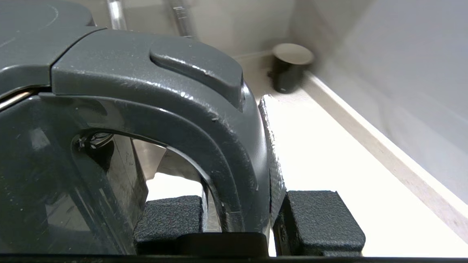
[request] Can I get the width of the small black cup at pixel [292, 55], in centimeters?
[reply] 7.9 centimeters
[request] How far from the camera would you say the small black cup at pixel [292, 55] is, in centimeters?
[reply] 61.8 centimeters
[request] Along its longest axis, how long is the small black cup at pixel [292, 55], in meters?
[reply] 0.121 meters
